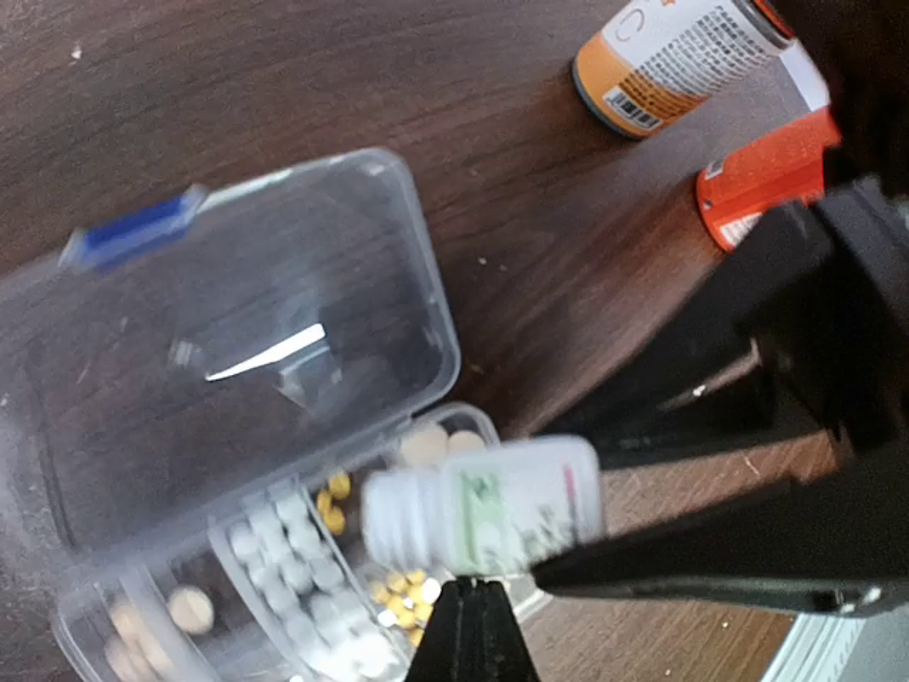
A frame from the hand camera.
(1) How wide is the small white bottle near <497, 510> from the gripper's point of view? No need to be exact.
Solution: 1 inch.
